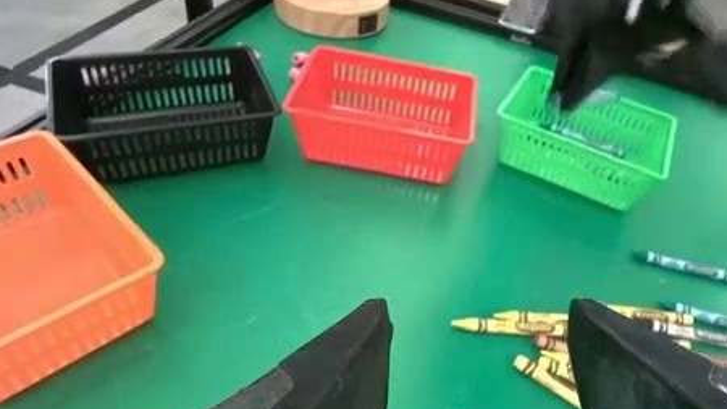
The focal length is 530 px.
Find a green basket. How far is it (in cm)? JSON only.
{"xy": [622, 123], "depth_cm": 52.4}
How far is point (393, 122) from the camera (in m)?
0.501
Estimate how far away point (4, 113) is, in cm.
147.8
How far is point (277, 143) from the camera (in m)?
0.459
